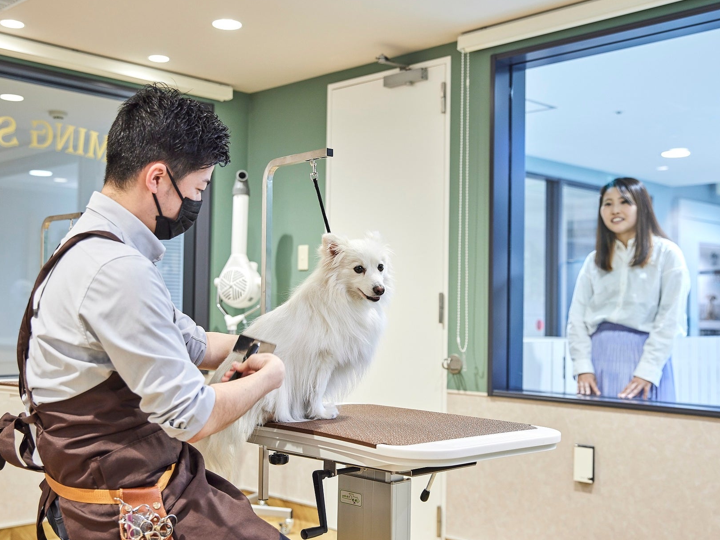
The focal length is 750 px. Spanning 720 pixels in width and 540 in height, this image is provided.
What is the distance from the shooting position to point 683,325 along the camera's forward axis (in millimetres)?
3503

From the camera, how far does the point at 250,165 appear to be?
4733 mm

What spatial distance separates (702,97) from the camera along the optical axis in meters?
3.74

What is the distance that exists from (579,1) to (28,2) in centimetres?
236

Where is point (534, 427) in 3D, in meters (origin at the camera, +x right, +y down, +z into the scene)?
(0.44, 0.40, 1.91)

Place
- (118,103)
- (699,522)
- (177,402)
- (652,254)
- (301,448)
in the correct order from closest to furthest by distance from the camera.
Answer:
(177,402)
(301,448)
(699,522)
(652,254)
(118,103)

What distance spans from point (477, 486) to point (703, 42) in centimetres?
221

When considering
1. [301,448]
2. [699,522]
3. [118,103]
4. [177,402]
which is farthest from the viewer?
[118,103]

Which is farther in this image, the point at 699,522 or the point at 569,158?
the point at 569,158

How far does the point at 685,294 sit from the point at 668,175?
94cm

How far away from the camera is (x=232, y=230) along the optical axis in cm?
457

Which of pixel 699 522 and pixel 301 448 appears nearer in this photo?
pixel 301 448

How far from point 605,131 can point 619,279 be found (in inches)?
48.5

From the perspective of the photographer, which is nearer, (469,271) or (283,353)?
(283,353)

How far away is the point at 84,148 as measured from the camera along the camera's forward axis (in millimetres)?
4091

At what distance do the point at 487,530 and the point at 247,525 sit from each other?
2256 mm

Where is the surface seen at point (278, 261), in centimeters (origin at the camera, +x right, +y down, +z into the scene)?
(-48, -5, 448)

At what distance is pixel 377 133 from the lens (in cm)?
394

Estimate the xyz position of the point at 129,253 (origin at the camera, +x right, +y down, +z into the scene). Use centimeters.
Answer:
(-39, -3, 126)

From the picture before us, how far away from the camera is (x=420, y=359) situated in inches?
146

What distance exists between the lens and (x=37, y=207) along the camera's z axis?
12.7 feet

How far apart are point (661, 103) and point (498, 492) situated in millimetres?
2178

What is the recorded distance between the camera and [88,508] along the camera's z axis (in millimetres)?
1276
